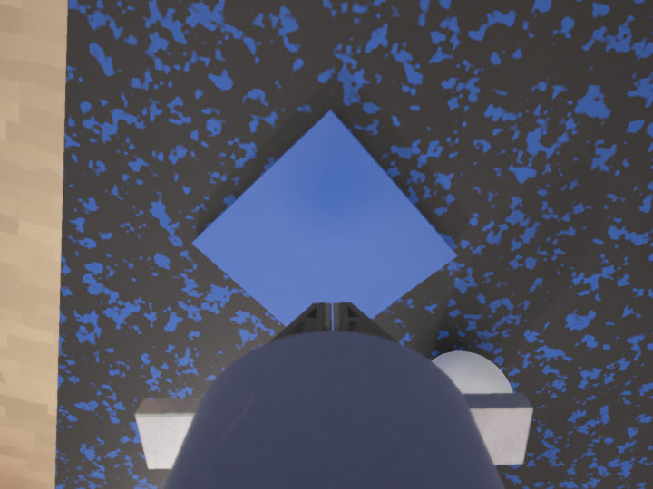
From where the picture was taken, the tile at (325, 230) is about nineteen centimetres away.
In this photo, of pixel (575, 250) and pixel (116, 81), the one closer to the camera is pixel (116, 81).
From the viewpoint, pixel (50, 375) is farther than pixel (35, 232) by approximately nineteen centimetres.
